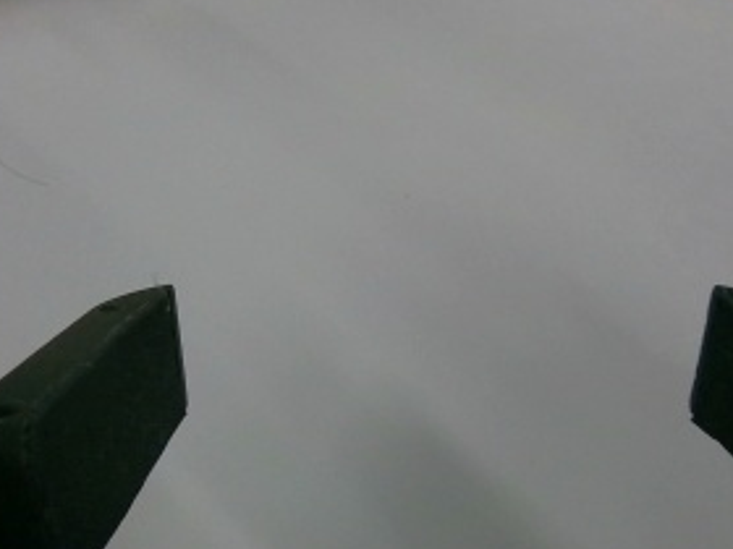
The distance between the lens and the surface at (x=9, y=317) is 6.2 in.
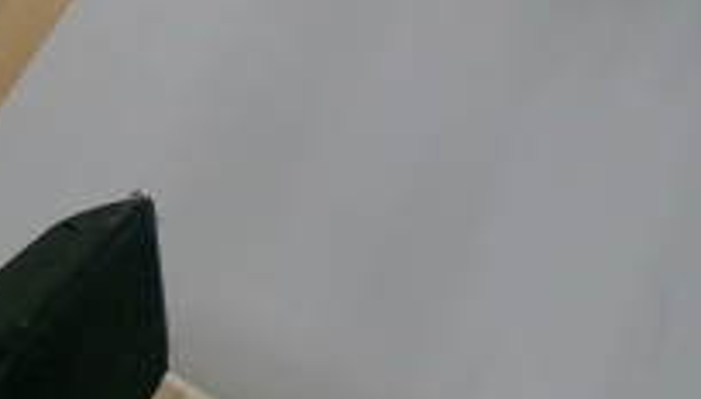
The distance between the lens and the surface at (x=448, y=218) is 12.0 in.
